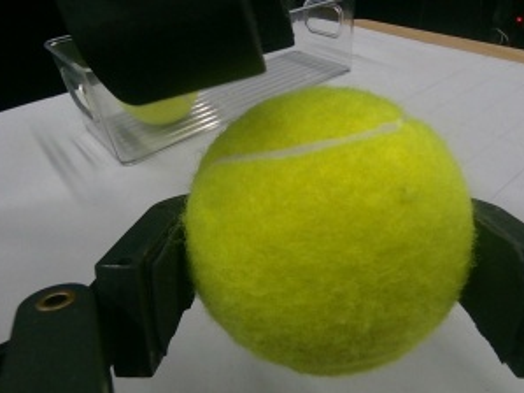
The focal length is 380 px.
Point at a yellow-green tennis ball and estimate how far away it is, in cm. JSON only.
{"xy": [330, 223], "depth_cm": 5.3}
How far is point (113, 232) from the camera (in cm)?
22.3
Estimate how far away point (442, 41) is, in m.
0.468
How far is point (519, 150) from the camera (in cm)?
26.1
